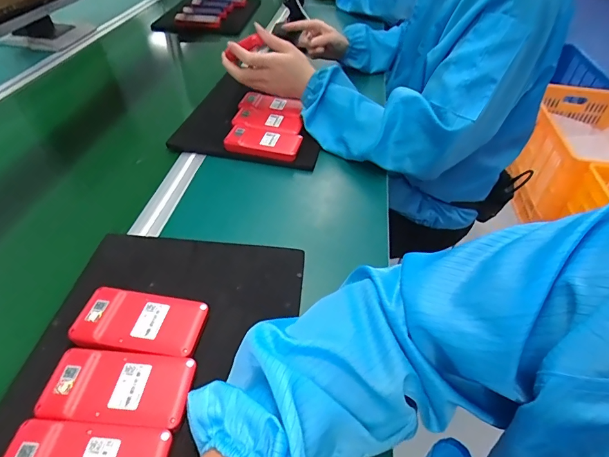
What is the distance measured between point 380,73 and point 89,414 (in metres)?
0.876

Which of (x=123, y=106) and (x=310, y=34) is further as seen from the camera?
(x=123, y=106)

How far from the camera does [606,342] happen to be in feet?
0.689

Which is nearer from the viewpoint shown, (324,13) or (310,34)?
(310,34)

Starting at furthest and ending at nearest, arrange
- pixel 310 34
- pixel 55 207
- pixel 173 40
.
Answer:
pixel 173 40 → pixel 55 207 → pixel 310 34

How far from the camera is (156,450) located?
30.7cm

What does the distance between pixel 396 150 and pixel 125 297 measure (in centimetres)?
42.9

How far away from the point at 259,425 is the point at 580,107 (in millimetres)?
2261

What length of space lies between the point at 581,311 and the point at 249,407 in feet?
0.682

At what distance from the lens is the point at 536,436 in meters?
0.254

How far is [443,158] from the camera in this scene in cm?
60.5

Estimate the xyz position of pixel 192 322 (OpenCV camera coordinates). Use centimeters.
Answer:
(-11.1, 9.3, 38.9)

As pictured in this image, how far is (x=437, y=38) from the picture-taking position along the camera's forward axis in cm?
63.5

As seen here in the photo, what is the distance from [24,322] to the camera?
121.3 cm

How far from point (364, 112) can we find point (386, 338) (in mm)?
431

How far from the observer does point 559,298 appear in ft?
0.804

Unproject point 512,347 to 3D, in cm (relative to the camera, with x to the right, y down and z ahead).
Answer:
(13.4, 7.7, 25.4)

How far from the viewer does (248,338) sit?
1.009 ft

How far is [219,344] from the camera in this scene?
0.400 meters

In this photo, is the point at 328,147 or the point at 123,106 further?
the point at 123,106

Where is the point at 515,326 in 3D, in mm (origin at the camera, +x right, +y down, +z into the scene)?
(135, 63, 252)

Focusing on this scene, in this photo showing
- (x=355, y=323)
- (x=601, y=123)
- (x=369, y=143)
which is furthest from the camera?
(x=601, y=123)

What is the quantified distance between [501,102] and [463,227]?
348 mm
